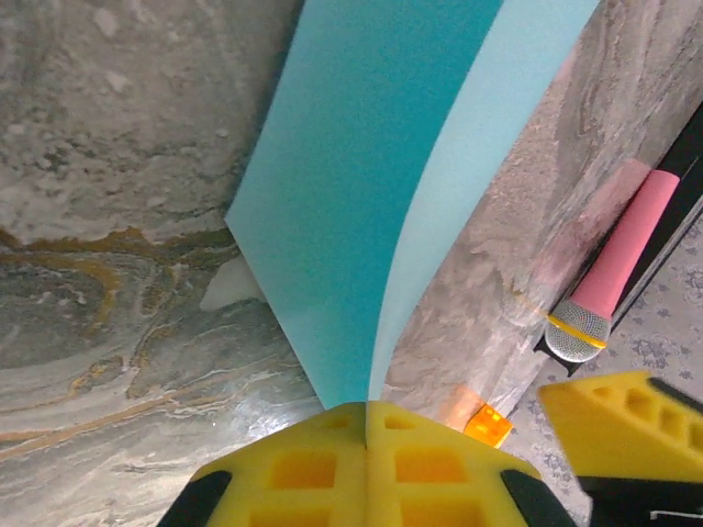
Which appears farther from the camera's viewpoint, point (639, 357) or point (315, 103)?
point (639, 357)

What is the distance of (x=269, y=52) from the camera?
0.07 metres

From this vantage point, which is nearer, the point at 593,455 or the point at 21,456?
the point at 21,456

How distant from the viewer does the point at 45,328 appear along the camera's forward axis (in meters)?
0.07

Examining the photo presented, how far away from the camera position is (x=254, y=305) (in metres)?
0.10

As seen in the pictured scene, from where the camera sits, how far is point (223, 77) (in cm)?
6.6

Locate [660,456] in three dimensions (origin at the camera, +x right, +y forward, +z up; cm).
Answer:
(10.7, 15.0, -6.8)

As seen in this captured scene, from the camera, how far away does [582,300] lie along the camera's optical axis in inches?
14.79

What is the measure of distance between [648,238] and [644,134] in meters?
0.12

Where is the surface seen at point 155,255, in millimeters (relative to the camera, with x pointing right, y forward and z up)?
(-35, 75, 2)

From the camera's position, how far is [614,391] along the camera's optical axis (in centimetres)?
15.2

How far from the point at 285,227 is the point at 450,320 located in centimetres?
14.9

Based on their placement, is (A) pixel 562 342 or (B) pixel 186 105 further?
(A) pixel 562 342

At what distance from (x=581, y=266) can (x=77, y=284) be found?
396mm

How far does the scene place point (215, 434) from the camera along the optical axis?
0.390 feet

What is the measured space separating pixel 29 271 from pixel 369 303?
1.97 inches

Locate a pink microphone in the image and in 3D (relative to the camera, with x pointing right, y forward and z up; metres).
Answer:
(621, 269), at (0.225, 0.364, -0.005)

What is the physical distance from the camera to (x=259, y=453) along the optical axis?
6.8 centimetres
